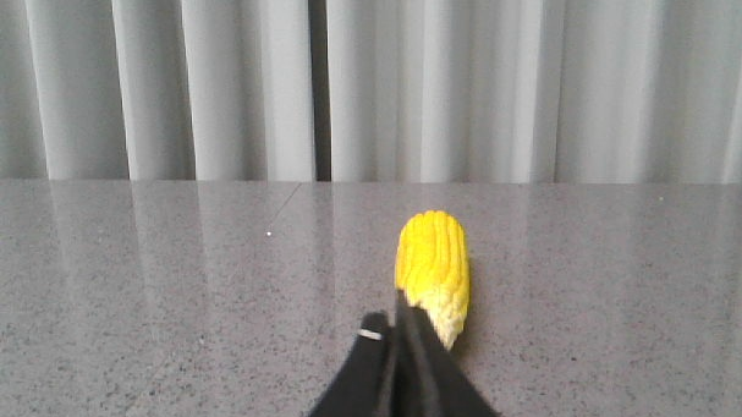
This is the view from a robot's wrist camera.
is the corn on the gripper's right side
yep
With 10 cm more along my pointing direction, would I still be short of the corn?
yep
